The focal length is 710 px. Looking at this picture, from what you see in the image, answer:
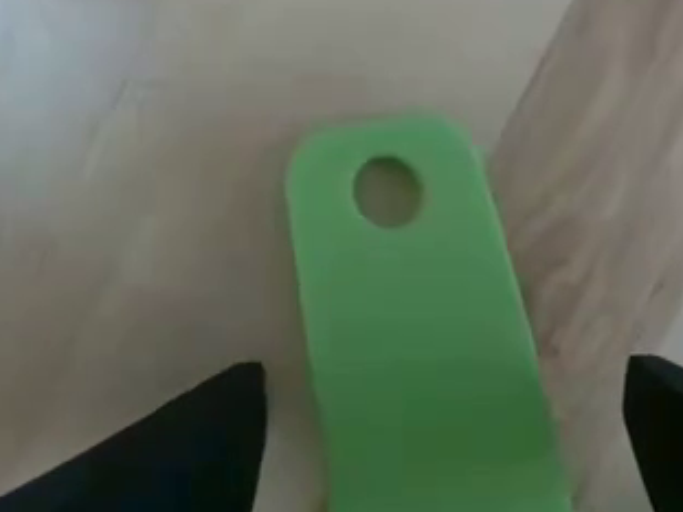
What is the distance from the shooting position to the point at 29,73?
0.285 ft

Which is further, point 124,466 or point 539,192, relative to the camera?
point 539,192

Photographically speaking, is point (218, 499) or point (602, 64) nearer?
point (218, 499)

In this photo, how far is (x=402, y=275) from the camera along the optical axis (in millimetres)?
103

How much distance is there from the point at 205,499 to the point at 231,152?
0.143 feet

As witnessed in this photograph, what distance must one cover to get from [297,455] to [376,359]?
19 mm

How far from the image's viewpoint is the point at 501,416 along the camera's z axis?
0.11 meters

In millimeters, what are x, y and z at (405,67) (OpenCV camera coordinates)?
(9, -26, 100)

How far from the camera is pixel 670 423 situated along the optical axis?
0.290 ft

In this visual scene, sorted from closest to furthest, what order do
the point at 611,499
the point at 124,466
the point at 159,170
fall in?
the point at 124,466
the point at 159,170
the point at 611,499

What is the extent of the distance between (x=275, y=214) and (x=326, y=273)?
0.035 ft

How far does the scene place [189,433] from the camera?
0.08 m

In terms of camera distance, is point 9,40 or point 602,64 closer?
point 9,40

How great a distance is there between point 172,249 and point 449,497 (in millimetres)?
53

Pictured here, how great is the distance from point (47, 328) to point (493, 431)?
0.210 ft

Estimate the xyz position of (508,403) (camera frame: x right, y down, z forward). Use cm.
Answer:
(2.5, 2.2, 10.6)

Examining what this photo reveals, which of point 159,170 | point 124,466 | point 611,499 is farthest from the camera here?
point 611,499

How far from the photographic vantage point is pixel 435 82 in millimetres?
102

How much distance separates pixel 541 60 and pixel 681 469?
0.06 m

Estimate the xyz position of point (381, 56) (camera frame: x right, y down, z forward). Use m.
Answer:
(0.006, -0.028, 0.099)

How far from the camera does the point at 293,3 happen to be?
0.309 feet

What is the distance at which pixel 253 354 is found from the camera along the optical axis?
10.0 cm

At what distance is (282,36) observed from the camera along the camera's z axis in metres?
0.10
